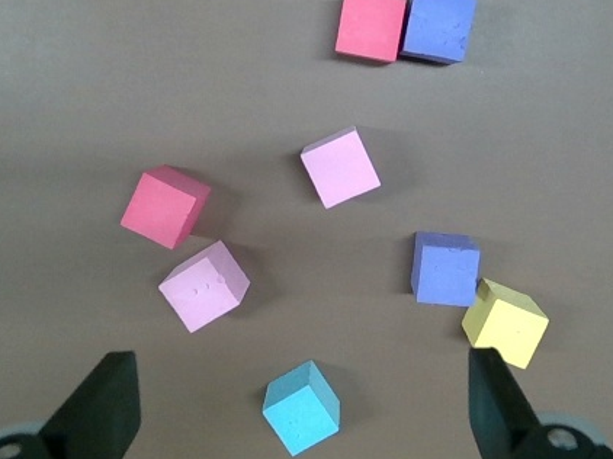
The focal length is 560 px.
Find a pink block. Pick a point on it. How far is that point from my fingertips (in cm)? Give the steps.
Where the fingertips would meet: pixel (305, 356), depth ≈ 16.4 cm
Pink block: pixel (339, 167), depth ≈ 54.6 cm
Forward = object depth − fingertip depth = 54.6 − 16.4 = 38.2 cm
Right of the fingertips ≈ 0.8 cm
Down from the fingertips ≈ -4.4 cm
Total distance = √(forward² + right² + down²) = √(38.2² + 0.8² + (-4.4)²) = 38.5 cm
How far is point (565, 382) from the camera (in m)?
0.635
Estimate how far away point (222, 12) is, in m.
0.593
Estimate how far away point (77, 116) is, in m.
0.611
